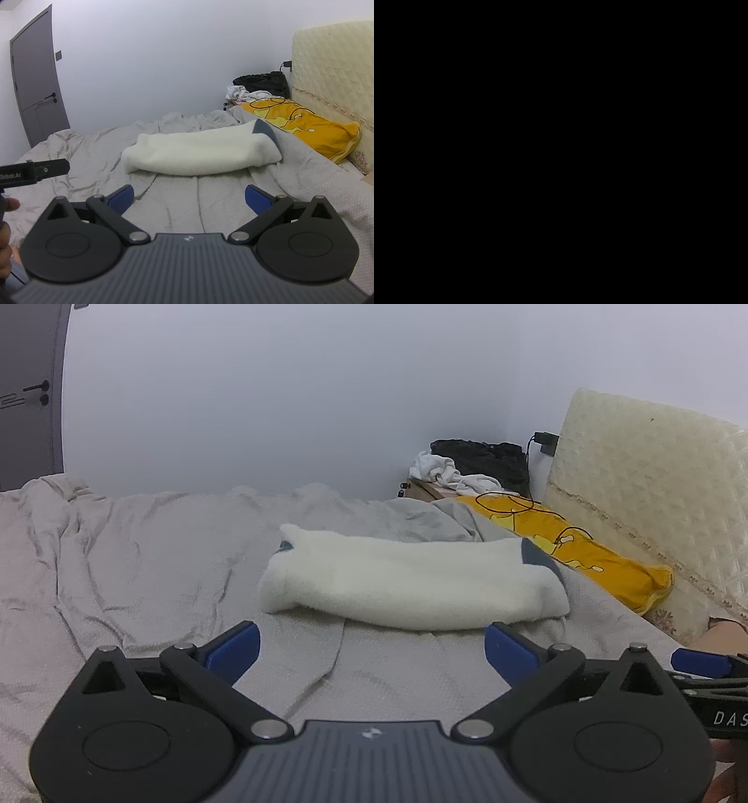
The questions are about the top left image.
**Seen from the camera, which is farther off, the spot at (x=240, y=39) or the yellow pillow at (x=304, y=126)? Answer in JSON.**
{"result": "spot at (x=240, y=39)"}

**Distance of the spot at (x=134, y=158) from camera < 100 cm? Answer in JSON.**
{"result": true}

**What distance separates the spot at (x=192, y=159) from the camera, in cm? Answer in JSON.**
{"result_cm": 51.8}

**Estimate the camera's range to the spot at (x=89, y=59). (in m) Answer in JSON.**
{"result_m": 1.255}

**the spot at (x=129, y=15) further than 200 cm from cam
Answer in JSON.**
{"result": false}

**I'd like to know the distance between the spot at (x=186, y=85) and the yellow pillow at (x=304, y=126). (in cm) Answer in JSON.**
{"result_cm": 107.2}

